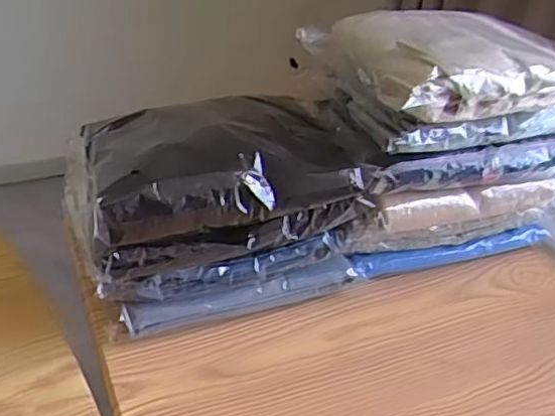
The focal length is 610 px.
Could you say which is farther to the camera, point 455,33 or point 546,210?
point 546,210

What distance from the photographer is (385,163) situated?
0.628 metres

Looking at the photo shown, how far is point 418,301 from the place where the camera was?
68.2 centimetres

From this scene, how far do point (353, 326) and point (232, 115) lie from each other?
10.21 inches

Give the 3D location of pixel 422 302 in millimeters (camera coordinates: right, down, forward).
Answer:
(161, 105, 681)

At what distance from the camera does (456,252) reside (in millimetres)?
740

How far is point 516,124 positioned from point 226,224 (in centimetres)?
33.9

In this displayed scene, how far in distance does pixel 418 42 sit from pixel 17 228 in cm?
184.0

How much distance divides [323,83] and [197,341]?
32.2 centimetres

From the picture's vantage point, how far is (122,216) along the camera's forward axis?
1.730 ft

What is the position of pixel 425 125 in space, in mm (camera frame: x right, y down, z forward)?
(147, -82, 607)

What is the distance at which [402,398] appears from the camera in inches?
22.79

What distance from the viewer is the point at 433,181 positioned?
2.103 ft

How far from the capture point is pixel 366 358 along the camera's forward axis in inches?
24.11

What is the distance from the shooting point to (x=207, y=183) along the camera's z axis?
546mm

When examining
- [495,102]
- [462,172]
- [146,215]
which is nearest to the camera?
[146,215]

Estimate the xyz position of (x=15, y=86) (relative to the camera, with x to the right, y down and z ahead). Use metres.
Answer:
(-0.945, -0.440, 2.184)

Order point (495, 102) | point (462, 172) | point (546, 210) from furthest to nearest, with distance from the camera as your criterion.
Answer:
point (546, 210) → point (462, 172) → point (495, 102)

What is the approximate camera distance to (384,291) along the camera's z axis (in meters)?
0.692

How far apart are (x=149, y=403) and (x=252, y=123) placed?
29.8 cm

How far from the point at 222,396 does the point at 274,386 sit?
5.0 centimetres

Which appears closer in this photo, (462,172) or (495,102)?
(495,102)

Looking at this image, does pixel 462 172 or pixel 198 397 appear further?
pixel 462 172
